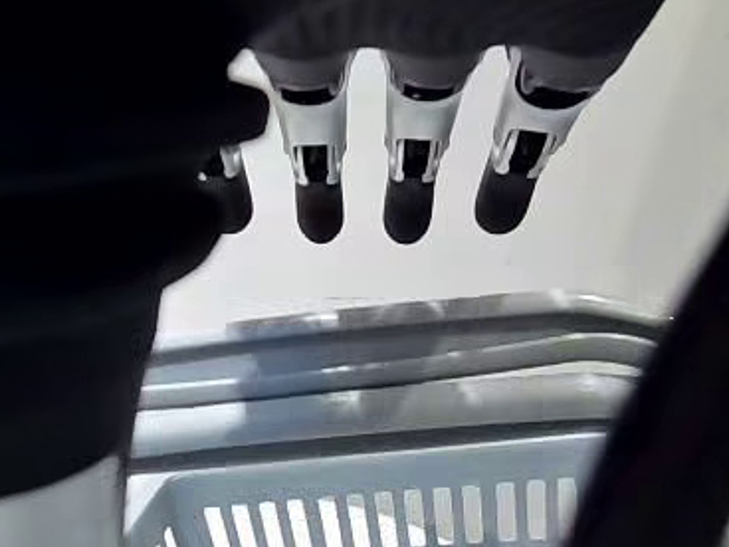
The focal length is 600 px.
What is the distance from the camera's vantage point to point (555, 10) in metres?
0.083

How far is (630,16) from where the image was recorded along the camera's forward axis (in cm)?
8.7

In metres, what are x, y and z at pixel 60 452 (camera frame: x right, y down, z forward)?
(-0.034, 0.020, 0.062)

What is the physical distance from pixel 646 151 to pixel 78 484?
644 mm

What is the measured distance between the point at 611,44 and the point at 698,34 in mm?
587

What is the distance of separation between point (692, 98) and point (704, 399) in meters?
0.635

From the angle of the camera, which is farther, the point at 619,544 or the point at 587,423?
the point at 587,423

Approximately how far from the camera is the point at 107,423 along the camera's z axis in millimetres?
66

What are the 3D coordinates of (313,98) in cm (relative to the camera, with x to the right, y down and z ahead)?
(-1.2, -3.9, 13.8)

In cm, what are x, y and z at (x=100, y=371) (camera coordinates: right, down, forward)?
(-2.9, 1.1, 6.2)

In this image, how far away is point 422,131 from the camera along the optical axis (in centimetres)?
15.6

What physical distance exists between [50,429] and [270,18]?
49 millimetres

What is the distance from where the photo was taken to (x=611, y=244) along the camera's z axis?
2.116ft

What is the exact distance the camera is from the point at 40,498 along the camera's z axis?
6.3 centimetres

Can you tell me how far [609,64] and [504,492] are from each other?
22.2cm

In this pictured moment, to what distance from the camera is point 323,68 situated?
0.114 metres

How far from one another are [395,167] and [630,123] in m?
0.508

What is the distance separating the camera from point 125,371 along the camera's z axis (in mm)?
65

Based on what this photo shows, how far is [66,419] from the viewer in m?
0.061
